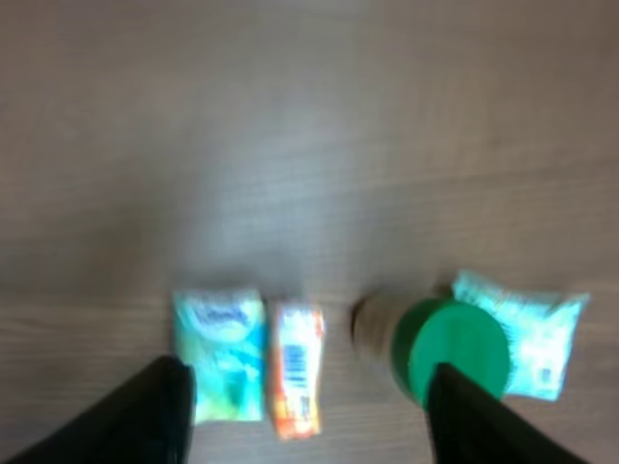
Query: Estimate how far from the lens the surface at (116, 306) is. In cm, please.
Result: 25.7 cm
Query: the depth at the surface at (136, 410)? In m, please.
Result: 0.070 m
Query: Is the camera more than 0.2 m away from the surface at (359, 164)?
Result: yep
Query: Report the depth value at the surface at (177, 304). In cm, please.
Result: 25.6 cm
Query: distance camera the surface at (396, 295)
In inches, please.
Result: 10.9 in
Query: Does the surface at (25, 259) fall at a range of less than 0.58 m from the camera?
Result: yep
